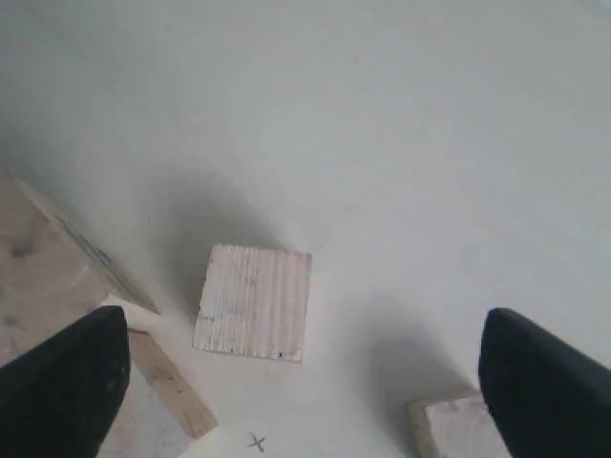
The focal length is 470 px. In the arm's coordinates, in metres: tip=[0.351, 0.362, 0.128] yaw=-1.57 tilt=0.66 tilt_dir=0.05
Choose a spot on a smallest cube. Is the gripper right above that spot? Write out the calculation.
Smallest cube: pixel (449, 427)
Going straight down, the gripper lands at: (306, 345)
Error right in the image ≈ 0.064 m
Error up in the image ≈ -0.035 m
Image right, in the arm's axes = (cos(yaw), sin(yaw)) = (cos(-1.57), sin(-1.57)) = (0.001, -1.000)
Image up, in the arm's axes = (-sin(yaw), cos(yaw)) = (1.000, 0.001)
Move = error right * image right + error up * image up = 0.064 * (0.001, -1.000) + (-0.035) * (1.000, 0.001) = (-0.035, -0.064) m
Target = tip + move = (0.351, 0.362) + (-0.035, -0.064) = (0.316, 0.298) m
Distance to move = sqrt((-0.035)^2 + (-0.064)^2) = 0.073 m
Lined up (within 0.02 m)? 0.073 >= 0.02, so no
